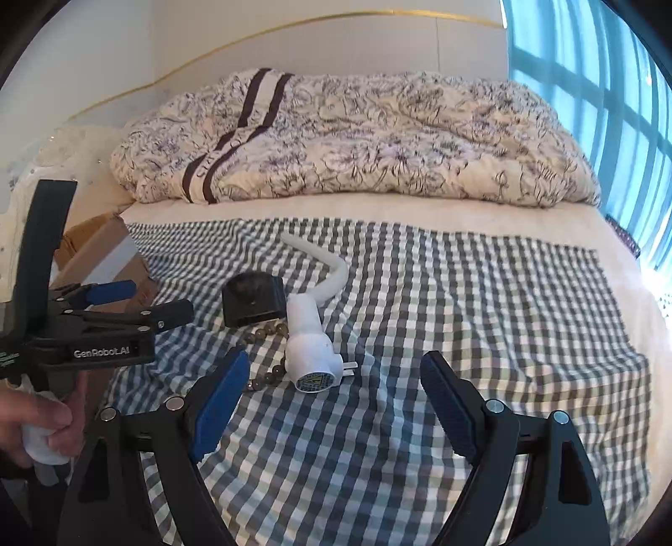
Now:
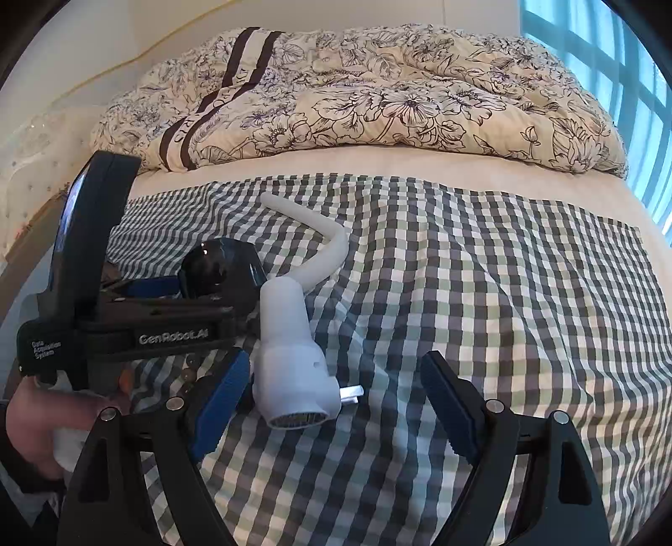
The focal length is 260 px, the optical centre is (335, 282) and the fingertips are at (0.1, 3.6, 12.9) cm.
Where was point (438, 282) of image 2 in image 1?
[410, 299]
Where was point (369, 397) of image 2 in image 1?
[361, 369]
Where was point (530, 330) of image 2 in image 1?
[477, 331]
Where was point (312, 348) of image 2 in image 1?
[324, 336]
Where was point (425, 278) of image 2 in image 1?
[401, 296]
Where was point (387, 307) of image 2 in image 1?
[374, 316]
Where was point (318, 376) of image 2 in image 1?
[329, 352]
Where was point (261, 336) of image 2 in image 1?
[289, 332]
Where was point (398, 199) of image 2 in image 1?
[386, 240]
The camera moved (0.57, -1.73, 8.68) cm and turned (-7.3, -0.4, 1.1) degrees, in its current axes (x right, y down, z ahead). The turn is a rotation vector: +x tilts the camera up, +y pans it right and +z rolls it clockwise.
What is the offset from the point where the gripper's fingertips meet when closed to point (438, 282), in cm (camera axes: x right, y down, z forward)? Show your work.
Same point in image 1: (410, 299)
Lens distortion: too large to triangulate
Depth by eye ≈ 18.0 cm
Right of the camera ≈ 7.5 cm
Down from the camera ≈ 0.0 cm
From the fingertips = (right, down, depth) - fingertips = (7.5, 0.0, 18.0) - (0.1, 3.6, 12.9) = (7.4, -3.6, 5.1) cm
Between the fingers? no
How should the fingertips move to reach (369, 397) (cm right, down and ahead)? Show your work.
Same point in image 1: (361, 369)
Lens distortion: small
With the camera's turn undone = (361, 369) rotated by (7.3, 0.4, -1.1) degrees = (363, 333)
Shift in y = 333 - 397 = -64 px
Pixels from centre = 333 - 282 = 51 px
Depth = (focal length × move down - pixels from centre × move ahead) / shift = (260 × (-1.73) - 51 × 8.68) / (-64) = (-449.8 - 442.68) / (-64) = -892.48 / (-64) = 13.9 cm
Right of the camera ≈ 2.0 cm
Down from the camera ≈ 6.7 cm
From the fingertips = (right, down, depth) - fingertips = (2.0, 6.7, 13.9) - (0.1, 3.6, 12.9) = (1.9, 3.1, 1.0) cm
Between the fingers? no
